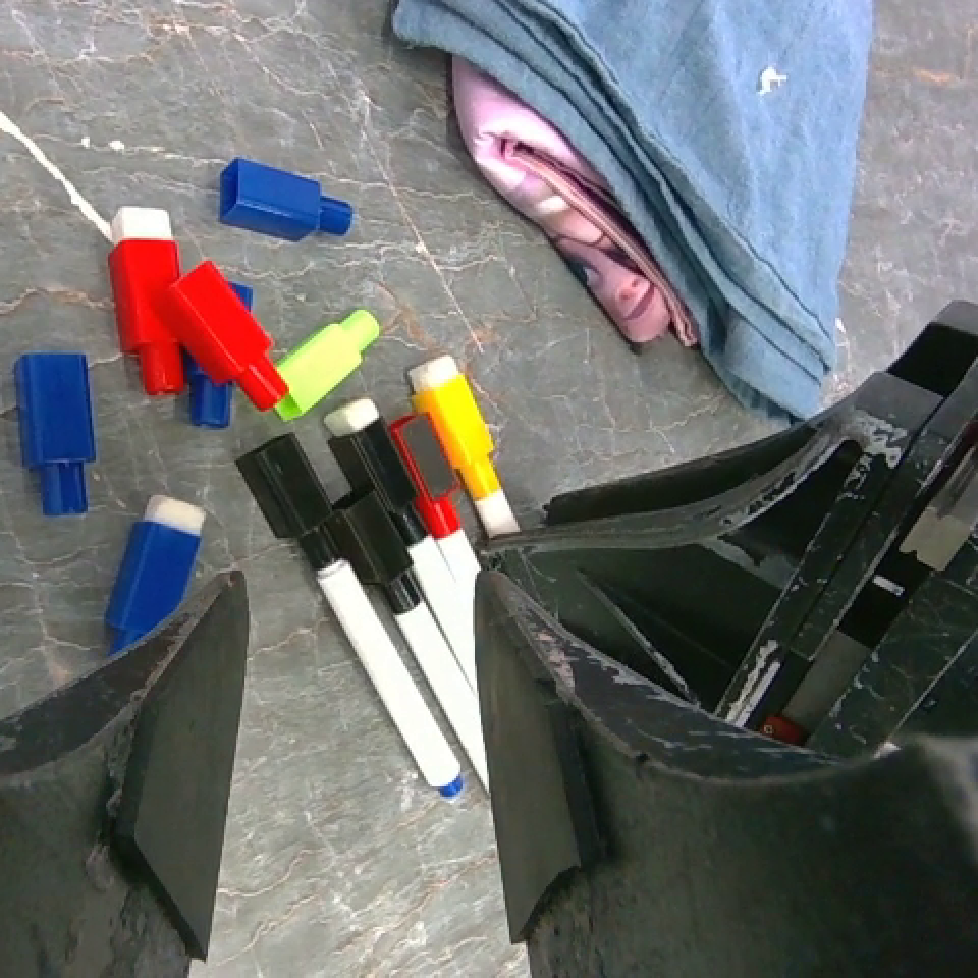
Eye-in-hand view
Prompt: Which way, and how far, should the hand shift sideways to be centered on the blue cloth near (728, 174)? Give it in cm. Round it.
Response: My estimate is 12 centimetres right.

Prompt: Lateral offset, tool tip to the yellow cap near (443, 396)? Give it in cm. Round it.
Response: 2 centimetres right.

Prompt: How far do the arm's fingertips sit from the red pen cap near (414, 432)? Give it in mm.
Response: The red pen cap near (414, 432) is 71 millimetres away.

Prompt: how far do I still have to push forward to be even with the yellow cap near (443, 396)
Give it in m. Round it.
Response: 0.08 metres ahead.

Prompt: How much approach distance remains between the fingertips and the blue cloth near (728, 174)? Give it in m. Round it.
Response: Roughly 0.16 metres ahead of the tips.

